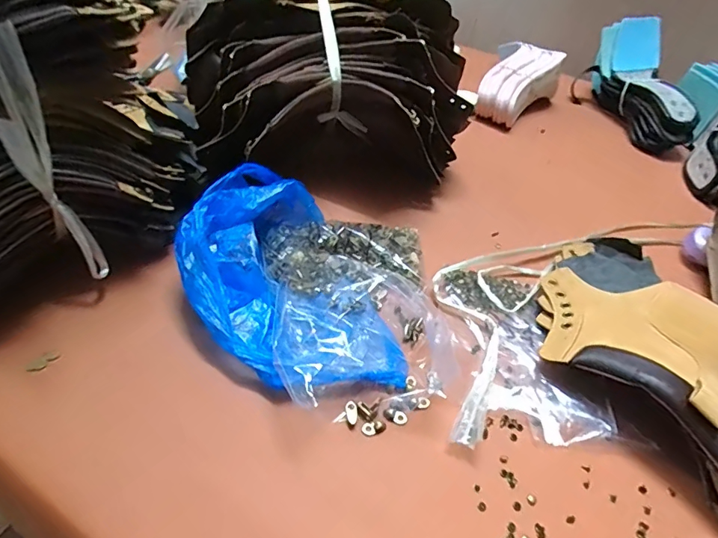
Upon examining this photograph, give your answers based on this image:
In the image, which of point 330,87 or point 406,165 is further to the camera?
point 406,165

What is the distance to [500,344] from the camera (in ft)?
1.34

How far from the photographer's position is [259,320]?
0.38 metres

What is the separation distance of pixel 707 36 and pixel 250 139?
2.614 ft

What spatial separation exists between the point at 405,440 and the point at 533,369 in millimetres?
133

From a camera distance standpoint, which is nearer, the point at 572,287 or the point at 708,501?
the point at 708,501

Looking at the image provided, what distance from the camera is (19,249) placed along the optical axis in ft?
1.19

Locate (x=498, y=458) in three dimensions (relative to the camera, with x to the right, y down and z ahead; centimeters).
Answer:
(10.3, 14.1, 34.0)

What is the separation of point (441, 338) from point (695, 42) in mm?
757

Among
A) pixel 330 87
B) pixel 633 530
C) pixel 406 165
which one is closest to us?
pixel 633 530

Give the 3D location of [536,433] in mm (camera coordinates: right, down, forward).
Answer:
(137, 127, 355)

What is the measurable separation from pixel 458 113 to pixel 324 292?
279 millimetres

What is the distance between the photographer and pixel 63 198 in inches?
14.52

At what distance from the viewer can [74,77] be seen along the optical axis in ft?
1.16

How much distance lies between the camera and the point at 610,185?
27.08 inches

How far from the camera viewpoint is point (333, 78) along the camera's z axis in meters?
0.49

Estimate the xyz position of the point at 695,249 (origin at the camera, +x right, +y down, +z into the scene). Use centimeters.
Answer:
(36.6, -2.1, 50.8)

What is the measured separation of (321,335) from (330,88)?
276 mm

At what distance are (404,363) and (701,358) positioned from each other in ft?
0.73

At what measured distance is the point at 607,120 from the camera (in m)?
0.74

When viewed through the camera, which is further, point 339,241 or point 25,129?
point 339,241

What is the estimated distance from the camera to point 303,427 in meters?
0.34

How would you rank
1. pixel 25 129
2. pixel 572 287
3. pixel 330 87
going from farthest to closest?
pixel 330 87, pixel 572 287, pixel 25 129
